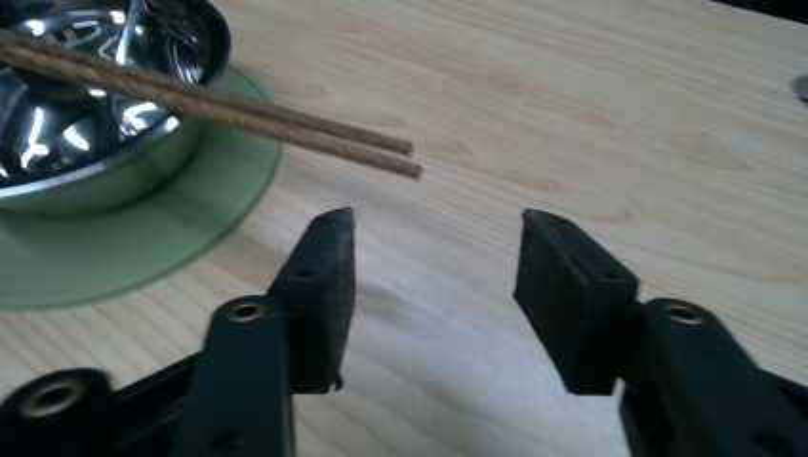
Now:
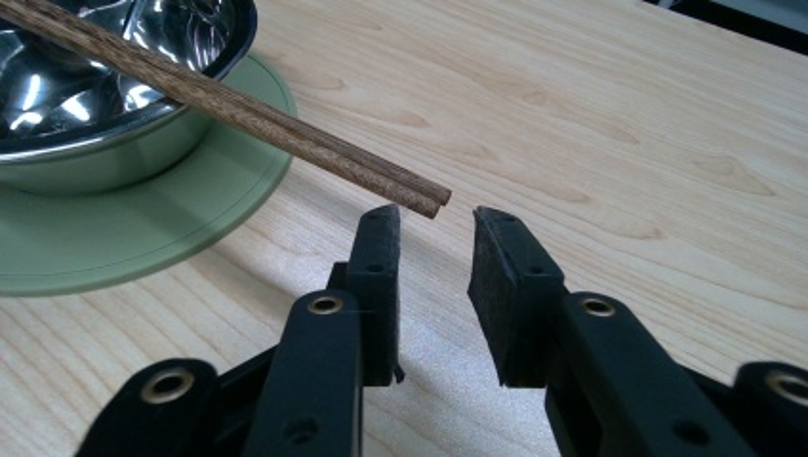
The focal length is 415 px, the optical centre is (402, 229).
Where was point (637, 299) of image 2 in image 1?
hidden
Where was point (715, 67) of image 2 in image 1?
[696, 42]
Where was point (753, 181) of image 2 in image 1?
[727, 157]
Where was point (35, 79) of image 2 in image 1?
[38, 111]
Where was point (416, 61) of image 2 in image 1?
[394, 62]
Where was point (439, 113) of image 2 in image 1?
[416, 112]
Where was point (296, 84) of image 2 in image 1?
[279, 94]
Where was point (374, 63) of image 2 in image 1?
[353, 67]
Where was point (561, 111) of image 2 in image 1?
[536, 100]
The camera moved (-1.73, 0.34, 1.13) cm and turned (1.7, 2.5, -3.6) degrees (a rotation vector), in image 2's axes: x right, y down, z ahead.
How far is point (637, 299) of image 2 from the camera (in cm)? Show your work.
In image 1: hidden, so can't triangulate
Depth by eye ≈ 15.5 cm
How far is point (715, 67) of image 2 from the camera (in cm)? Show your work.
In image 1: (696, 42)
Lens distortion: small
With the camera's turn undone = (696, 42) rotated by (-1.7, -2.5, 3.6) degrees = (677, 79)
Disparity in x = 677 − 715 = -38 px
Pixels from centre = 677 − 402 = 275 px
Depth = (focal length × move right − pixels from centre × move ahead) ÷ disparity = (415 × (-1.73) − 275 × 1.13) ÷ (-38) = (-717.95 − 310.75) ÷ (-38) = -1028.7 ÷ (-38) = 27.1 cm
